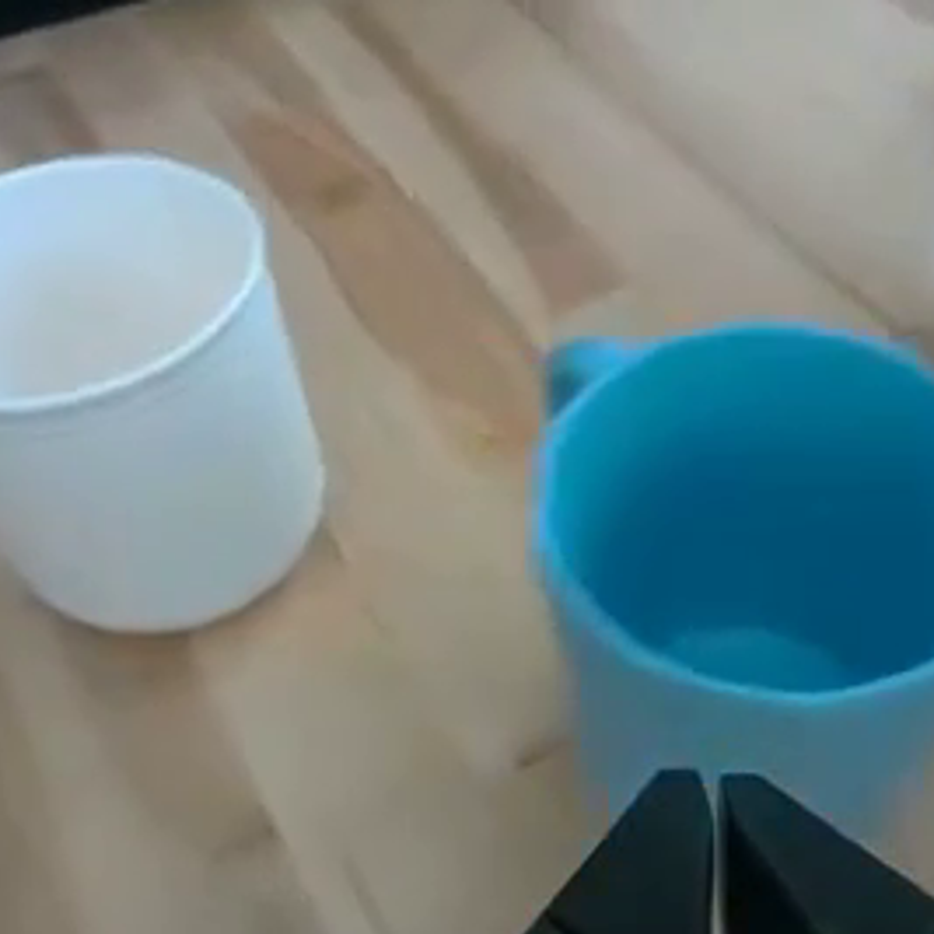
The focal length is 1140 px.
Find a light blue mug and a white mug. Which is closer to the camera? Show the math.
Light blue mug: at (788, 508), depth: about 25.2 cm
White mug: at (64, 302), depth: about 28.1 cm
Compare the depths: 25.2 < 28.1
Answer: light blue mug
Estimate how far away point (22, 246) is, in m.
0.27
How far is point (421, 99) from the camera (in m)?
0.45
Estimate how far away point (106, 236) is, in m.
0.27
